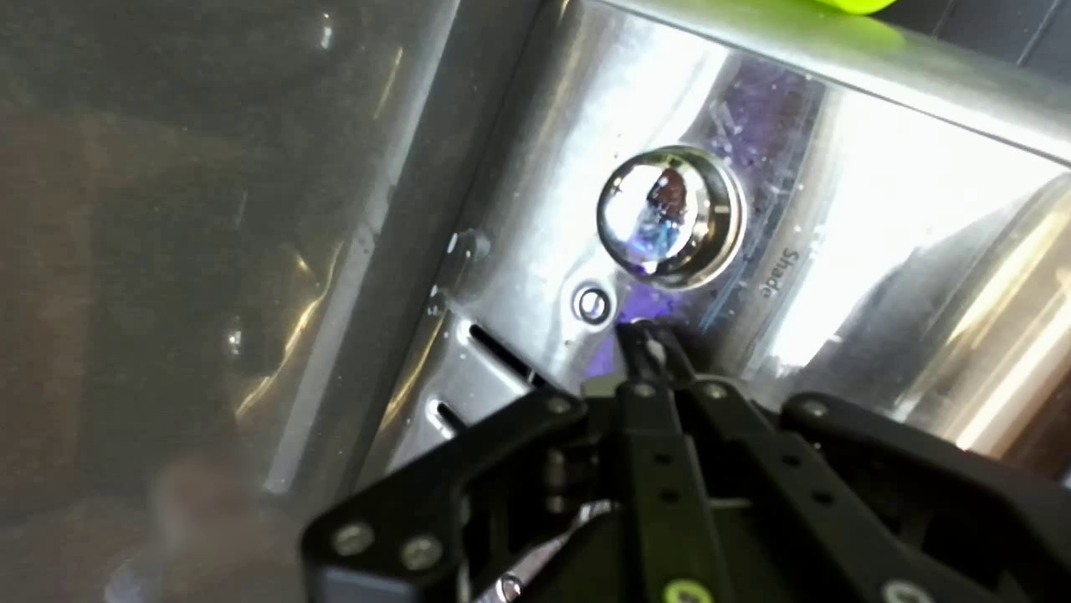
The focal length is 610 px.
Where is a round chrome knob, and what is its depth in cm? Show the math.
Position in the image: (671, 202)
Edge pixels: (601, 193), (741, 237)
Span in pixels = √((741 - 601)² + (237 - 193)²) = 147 px
Physical span ≈ 4.0 cm
Distance = focal length · physical span / span in pixels = 610 · 4.0 / 147 = 16.6 cm
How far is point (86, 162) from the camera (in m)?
0.17
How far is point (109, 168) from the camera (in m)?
0.17
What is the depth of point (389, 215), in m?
0.24
